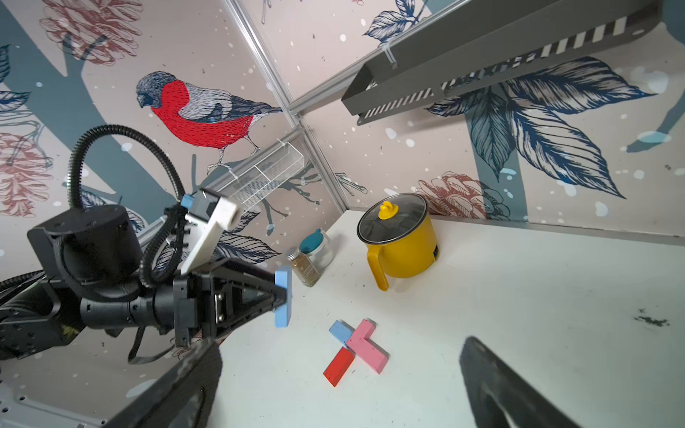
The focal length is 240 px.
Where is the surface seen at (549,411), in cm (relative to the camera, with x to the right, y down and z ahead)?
(5.3, 4.7, 6.3)

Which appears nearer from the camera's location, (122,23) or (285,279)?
(285,279)

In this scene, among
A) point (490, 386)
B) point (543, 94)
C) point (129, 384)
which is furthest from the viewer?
point (129, 384)

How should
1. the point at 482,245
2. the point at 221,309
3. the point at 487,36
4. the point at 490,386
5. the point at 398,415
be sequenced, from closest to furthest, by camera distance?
the point at 490,386
the point at 221,309
the point at 487,36
the point at 398,415
the point at 482,245

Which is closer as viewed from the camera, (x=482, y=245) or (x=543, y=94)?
(x=543, y=94)

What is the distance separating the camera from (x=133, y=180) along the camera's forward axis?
0.621 meters

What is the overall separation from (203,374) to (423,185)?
693mm

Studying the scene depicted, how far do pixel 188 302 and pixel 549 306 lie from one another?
51.0 centimetres

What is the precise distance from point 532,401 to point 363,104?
1.508 ft

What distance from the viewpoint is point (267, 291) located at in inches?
10.55

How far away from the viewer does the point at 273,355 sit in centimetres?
58.8

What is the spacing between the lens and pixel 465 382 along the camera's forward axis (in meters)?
0.094

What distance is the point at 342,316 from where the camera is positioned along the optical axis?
57.8 centimetres

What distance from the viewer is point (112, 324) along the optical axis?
0.247 metres

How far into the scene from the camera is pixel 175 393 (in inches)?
2.76

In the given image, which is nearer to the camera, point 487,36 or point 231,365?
point 487,36

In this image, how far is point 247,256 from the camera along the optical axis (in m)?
0.822

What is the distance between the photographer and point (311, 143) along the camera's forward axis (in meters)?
0.906

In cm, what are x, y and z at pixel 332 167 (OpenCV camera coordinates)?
(-4.0, -17.0, 95.2)

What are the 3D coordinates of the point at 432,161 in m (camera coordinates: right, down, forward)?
(0.234, -0.128, 0.636)

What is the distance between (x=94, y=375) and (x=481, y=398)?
2.972 ft

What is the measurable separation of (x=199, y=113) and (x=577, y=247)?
94.2 cm

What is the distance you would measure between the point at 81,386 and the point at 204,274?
0.692 m
